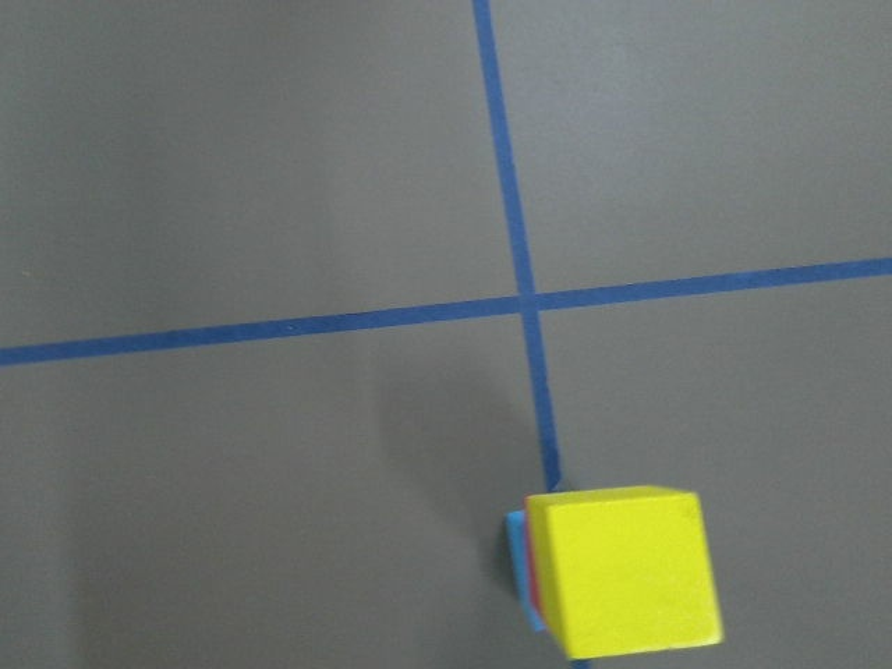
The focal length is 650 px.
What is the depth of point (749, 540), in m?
0.348
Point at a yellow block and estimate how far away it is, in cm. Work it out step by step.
Position in the image: (620, 554)
Opposite edges: (537, 579), (708, 560)
Size in the image = sqrt((708 - 537)**2 + (579 - 560)**2) = 172 px
Actual size ~ 5.8 cm
Distance from the camera = focal length * actual size / size in the image = 650 * 5.8 / 172 = 21.9 cm
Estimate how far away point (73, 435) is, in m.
0.355
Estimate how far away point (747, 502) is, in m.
0.351
